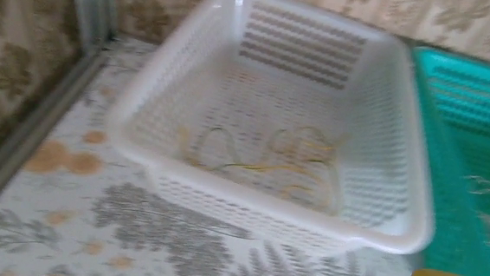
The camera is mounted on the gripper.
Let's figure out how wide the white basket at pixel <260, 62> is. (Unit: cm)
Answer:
26.8 cm.
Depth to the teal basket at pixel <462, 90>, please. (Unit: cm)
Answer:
47.3 cm.
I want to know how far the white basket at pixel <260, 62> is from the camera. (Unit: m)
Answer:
0.515 m.
